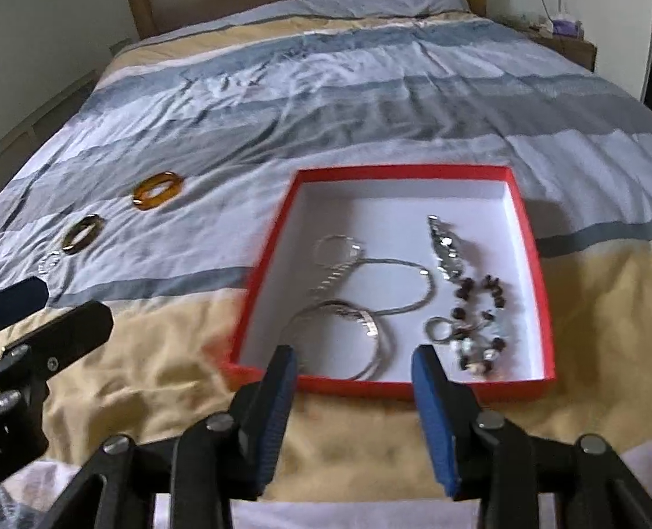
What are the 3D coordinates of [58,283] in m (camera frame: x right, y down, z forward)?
(-0.345, 0.025, 0.365)

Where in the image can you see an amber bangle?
(158, 190)

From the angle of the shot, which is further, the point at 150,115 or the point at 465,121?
the point at 150,115

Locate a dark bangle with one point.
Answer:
[82,233]

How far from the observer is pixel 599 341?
0.199m

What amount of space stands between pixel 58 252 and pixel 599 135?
78.0 cm

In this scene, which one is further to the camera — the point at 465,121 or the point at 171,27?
the point at 171,27

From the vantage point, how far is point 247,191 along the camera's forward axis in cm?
40.6

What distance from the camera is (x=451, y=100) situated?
491 millimetres

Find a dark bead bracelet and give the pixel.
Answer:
(482, 291)

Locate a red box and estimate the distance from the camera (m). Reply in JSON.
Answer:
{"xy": [529, 242], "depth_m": 0.235}

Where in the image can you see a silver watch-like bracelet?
(447,248)

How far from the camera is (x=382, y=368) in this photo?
23.5cm

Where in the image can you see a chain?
(401, 285)

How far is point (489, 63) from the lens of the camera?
0.617m

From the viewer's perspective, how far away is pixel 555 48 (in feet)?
3.890

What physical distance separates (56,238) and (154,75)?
95.8cm

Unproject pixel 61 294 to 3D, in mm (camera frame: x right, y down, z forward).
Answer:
(-327, 37, 349)

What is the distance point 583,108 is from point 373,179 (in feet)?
1.321

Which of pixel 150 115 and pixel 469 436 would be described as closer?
pixel 469 436

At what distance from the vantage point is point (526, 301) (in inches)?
9.29

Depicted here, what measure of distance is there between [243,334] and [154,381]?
0.088m

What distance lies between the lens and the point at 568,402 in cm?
18.2
